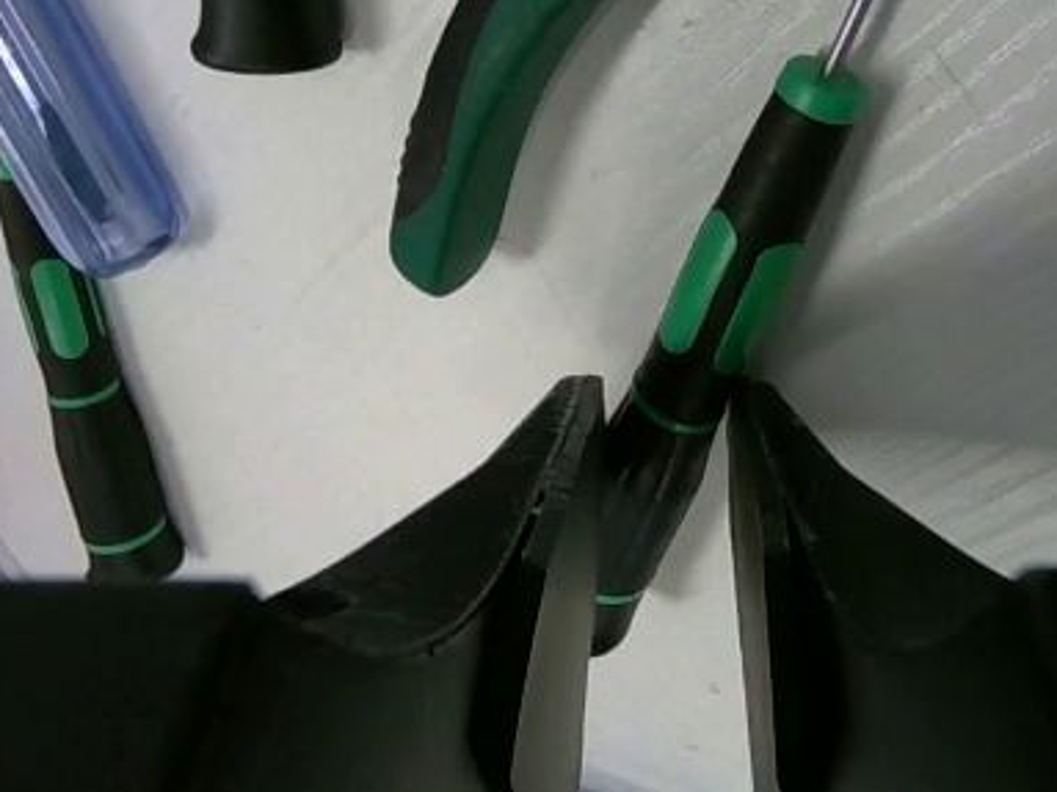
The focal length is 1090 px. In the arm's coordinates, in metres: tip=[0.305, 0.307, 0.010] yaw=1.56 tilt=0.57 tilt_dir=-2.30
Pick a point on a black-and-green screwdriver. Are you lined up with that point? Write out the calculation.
Black-and-green screwdriver: pixel (735, 280)
Spot straight below the gripper: (666, 406)
Error right in the image ≈ 0.012 m
Error up in the image ≈ 0.025 m
Image right, in the arm's axes = (cos(yaw), sin(yaw)) = (cos(1.56), sin(1.56)) = (0.011, 1.000)
Image up, in the arm's axes = (-sin(yaw), cos(yaw)) = (-1.000, 0.011)
Move = error right × image right + error up × image up = 0.012 × (0.011, 1.000) + 0.025 × (-1.000, 0.011) = (-0.025, 0.012) m
Target = tip + move = (0.305, 0.307) + (-0.025, 0.012) = (0.280, 0.319) m
Distance to move = √((-0.025)² + 0.012²) = 0.028 m
Lined up (within 0.02 m)? 0.028 ≥ 0.02, so no
